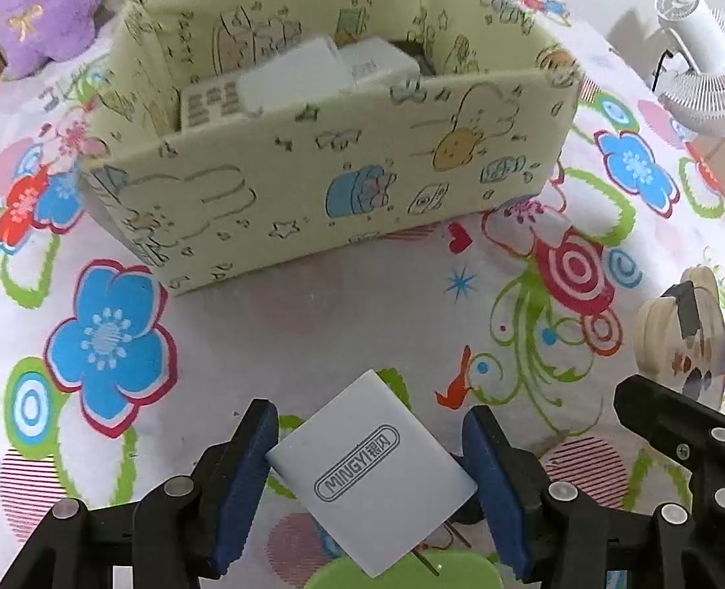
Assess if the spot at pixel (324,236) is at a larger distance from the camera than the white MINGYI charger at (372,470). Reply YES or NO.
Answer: YES
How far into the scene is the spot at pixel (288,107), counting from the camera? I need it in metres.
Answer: approximately 0.110 m
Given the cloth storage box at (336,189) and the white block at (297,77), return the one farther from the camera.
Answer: the white block
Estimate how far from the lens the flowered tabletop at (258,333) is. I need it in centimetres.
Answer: approximately 18.4 cm
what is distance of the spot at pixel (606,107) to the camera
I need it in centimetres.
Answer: approximately 27.3 cm
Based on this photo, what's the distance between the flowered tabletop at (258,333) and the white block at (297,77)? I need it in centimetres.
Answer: approximately 12.6 cm
